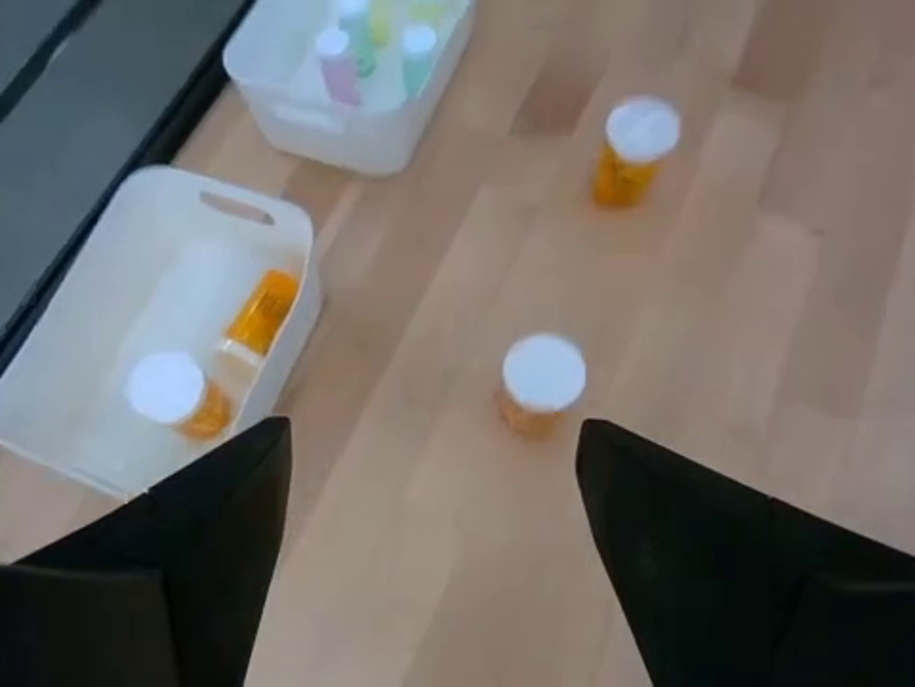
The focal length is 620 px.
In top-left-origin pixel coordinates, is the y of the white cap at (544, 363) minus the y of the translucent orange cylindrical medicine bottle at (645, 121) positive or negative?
positive
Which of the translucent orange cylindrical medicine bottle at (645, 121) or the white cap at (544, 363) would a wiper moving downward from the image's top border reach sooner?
the translucent orange cylindrical medicine bottle
